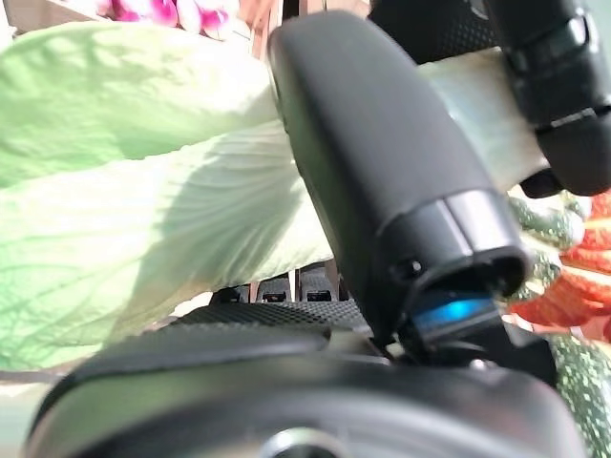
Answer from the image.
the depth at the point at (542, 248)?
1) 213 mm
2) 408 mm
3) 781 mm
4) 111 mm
1)

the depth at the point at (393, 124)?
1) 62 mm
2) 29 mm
1)

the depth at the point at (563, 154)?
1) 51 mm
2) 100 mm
2)

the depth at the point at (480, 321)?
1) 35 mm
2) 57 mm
2)

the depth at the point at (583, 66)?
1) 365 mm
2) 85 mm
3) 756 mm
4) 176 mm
2)

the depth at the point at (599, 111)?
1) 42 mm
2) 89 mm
2)

